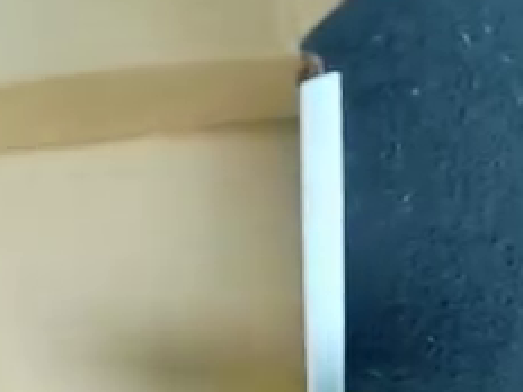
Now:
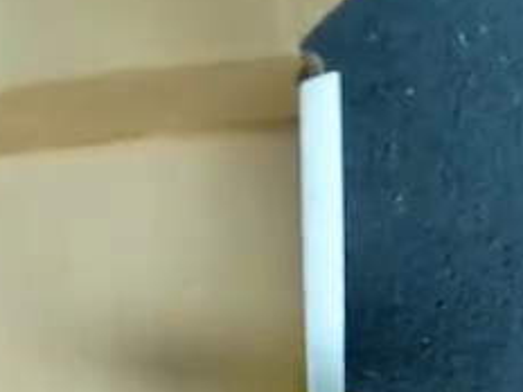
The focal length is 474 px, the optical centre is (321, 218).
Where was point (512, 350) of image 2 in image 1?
[515, 350]
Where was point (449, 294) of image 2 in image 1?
[452, 294]
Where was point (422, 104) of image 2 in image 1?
[426, 105]
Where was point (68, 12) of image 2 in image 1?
[71, 11]
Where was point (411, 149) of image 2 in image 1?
[414, 150]
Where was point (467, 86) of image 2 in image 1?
[470, 87]
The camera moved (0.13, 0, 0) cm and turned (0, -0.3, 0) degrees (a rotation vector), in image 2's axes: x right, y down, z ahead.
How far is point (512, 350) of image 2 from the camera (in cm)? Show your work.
In image 1: (515, 350)
Lens distortion: too large to triangulate
Depth ≈ 11.0 cm
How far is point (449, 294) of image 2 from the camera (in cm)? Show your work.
In image 1: (452, 294)
Lens distortion: small
Corrected for the turn = (452, 294) rotated by (0, 0.3, 0) degrees = (455, 294)
Shift in x = 455 - 449 = 6 px, too small to triangulate
Depth ≈ 10.8 cm
